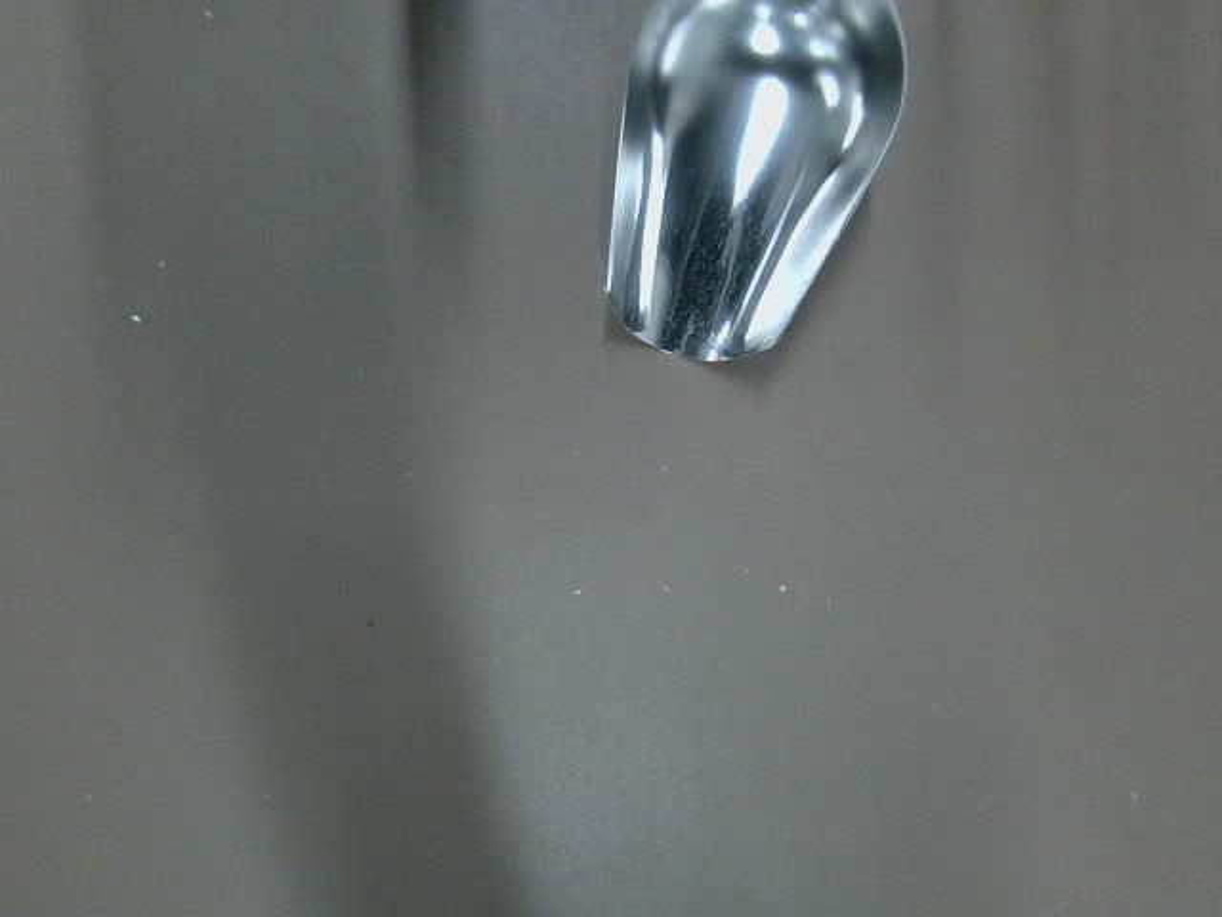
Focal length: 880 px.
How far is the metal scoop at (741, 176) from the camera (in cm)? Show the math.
Physical span ≈ 9.4 cm
Opposite edges: (615, 168), (869, 186)
Span in pixels = √((869 - 615)² + (186 - 168)²) = 255 px
Depth = focal length · physical span / span in pixels = 880 · 9.4 / 255 = 32.4 cm
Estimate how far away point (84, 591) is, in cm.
34.5
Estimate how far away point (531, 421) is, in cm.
35.0
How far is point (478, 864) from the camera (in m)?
0.36
